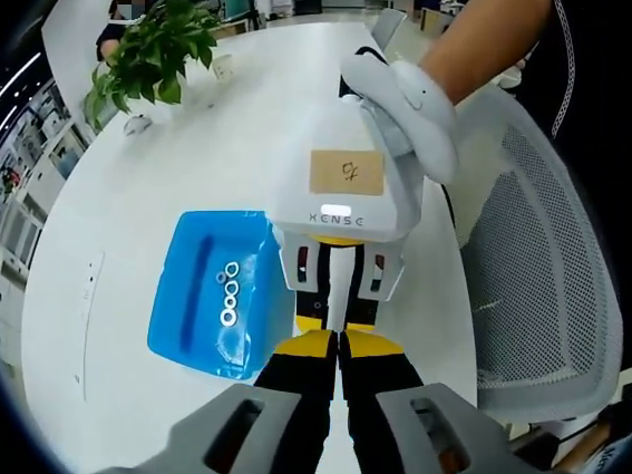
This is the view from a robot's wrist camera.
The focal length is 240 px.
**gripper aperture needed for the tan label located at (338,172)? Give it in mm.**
14mm

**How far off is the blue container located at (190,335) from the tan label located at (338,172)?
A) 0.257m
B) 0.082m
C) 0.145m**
A)

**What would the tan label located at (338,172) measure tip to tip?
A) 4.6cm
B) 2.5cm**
B)

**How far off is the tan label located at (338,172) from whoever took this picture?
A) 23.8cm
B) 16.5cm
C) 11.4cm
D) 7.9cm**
D)

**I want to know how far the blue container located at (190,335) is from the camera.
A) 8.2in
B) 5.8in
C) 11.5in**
A)

